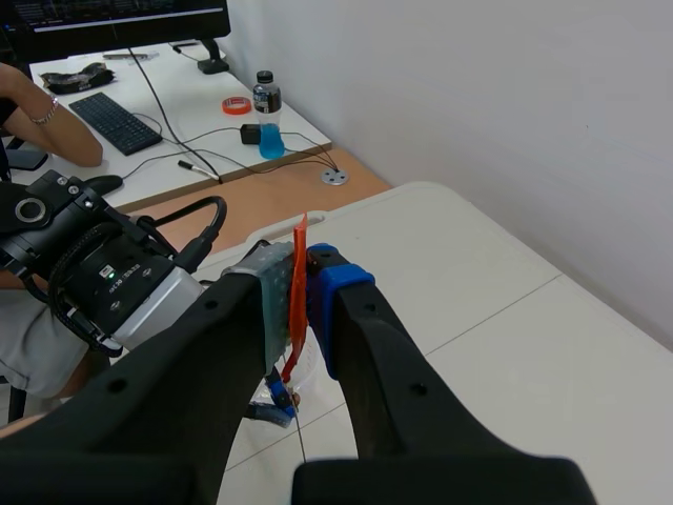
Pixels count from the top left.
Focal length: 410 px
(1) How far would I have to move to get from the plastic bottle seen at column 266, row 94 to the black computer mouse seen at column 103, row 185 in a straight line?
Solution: 0.452 metres.
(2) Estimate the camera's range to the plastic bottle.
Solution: 1.003 metres.
